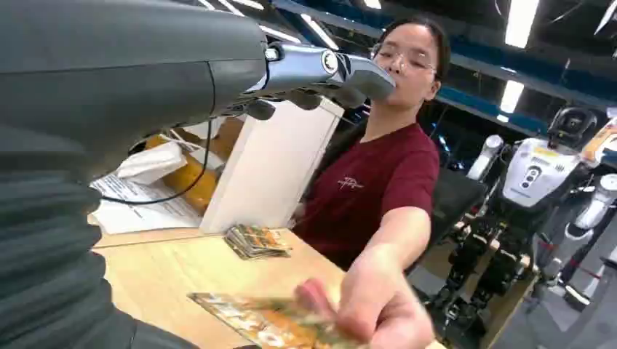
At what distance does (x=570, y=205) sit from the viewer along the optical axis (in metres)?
1.704

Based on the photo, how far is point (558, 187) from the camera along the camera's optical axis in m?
1.707

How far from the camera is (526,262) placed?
6.214 ft

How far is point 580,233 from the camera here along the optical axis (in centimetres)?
159.7

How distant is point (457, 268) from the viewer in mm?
2137

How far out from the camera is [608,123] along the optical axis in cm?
165.8

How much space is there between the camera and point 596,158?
65.30 inches

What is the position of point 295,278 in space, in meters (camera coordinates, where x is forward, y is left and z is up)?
(0.445, 0.018, -0.145)

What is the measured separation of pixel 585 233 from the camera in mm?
1587

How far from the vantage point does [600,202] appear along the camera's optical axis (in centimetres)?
158.2
